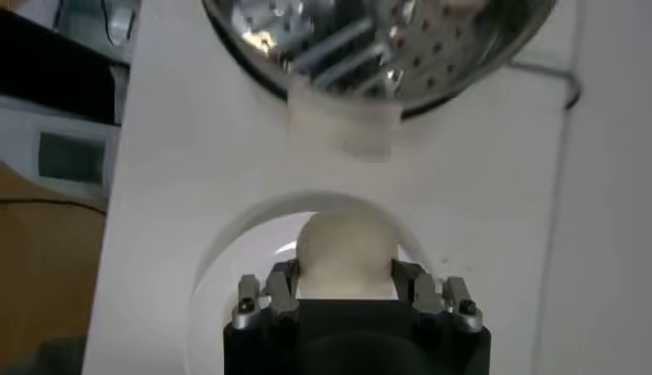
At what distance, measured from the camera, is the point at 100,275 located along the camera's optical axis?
0.42 m

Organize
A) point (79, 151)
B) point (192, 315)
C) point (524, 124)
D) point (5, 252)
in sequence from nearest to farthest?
point (192, 315) < point (524, 124) < point (79, 151) < point (5, 252)

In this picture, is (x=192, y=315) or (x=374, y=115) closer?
(x=374, y=115)

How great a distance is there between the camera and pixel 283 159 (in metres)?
0.45

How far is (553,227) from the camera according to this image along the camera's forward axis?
18.76 inches

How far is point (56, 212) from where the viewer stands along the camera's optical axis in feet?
3.61

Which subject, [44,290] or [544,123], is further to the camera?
[44,290]

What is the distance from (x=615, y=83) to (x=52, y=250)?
4.937ft

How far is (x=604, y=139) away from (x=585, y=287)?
0.706 feet

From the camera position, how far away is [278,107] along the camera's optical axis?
0.45 m

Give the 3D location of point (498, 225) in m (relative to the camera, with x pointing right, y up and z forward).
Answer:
(0.236, -0.048, 0.470)

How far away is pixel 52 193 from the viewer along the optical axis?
1071mm

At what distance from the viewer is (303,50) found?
29.9cm

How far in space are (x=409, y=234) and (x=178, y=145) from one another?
1.067 ft

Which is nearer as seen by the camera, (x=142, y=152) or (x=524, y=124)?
(x=142, y=152)

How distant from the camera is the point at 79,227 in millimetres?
1110

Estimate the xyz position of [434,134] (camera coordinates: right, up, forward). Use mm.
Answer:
(144, 79, 465)

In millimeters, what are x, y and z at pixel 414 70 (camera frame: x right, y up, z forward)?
(78, 111, 311)

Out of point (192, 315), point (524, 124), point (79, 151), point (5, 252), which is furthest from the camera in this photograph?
point (5, 252)

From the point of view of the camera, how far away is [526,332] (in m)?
0.47

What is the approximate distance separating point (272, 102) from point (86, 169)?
2.512 feet

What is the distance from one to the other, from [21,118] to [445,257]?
111.0cm

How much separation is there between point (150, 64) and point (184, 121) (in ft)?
0.28
